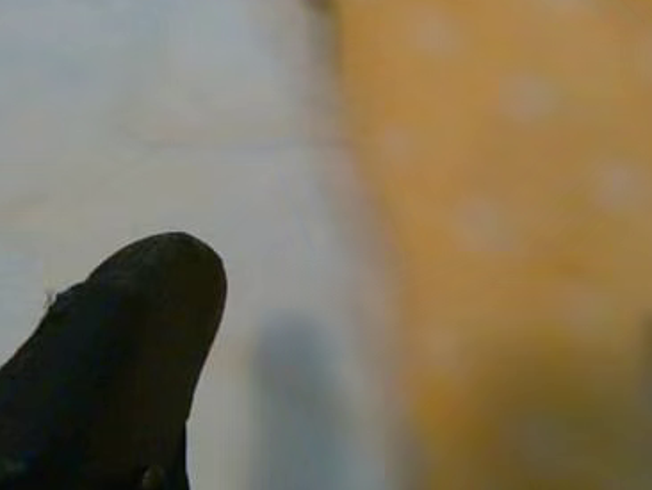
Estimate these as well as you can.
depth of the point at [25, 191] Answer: about 203 mm
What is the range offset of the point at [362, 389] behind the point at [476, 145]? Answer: about 28 mm
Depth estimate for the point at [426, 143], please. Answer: about 152 mm
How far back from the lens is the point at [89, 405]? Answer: about 67 mm
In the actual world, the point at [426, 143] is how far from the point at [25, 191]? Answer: about 115 mm
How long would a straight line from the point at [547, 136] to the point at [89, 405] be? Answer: about 97 mm
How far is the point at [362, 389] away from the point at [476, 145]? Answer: about 64 mm
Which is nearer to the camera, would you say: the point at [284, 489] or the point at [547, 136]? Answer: the point at [547, 136]
